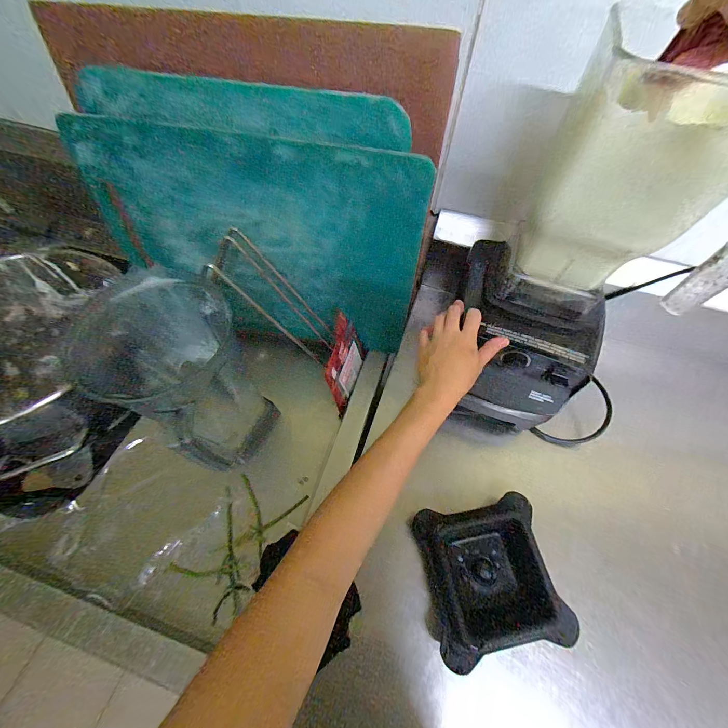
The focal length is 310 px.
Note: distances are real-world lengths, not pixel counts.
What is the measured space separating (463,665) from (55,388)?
63.4 centimetres

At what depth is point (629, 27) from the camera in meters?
0.316

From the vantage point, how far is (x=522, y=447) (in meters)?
0.488

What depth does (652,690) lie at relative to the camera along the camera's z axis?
344mm

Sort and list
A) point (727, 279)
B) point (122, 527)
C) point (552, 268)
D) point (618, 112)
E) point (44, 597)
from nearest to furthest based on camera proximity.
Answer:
1. point (618, 112)
2. point (727, 279)
3. point (552, 268)
4. point (44, 597)
5. point (122, 527)

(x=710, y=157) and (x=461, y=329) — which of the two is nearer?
(x=710, y=157)

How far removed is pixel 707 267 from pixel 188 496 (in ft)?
2.241

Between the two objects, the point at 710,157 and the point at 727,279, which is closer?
the point at 710,157

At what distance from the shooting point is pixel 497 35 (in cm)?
34.9

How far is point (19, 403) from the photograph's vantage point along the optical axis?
427 millimetres

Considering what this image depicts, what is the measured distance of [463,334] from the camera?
34.8 cm

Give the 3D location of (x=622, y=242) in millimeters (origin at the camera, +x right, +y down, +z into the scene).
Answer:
(233, -109, 280)

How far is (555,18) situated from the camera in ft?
1.067

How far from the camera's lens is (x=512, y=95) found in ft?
1.264

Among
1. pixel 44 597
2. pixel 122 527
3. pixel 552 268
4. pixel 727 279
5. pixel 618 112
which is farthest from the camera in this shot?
pixel 122 527

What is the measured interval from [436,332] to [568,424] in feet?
1.142

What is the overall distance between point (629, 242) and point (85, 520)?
695mm

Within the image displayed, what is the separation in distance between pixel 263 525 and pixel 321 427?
201 mm

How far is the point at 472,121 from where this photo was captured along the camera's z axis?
1.385 feet

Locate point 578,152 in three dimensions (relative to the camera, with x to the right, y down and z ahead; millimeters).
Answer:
(164, -162, 237)

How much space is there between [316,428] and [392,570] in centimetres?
27.4

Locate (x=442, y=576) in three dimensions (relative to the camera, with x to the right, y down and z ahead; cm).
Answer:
(9.3, 25.2, 36.8)
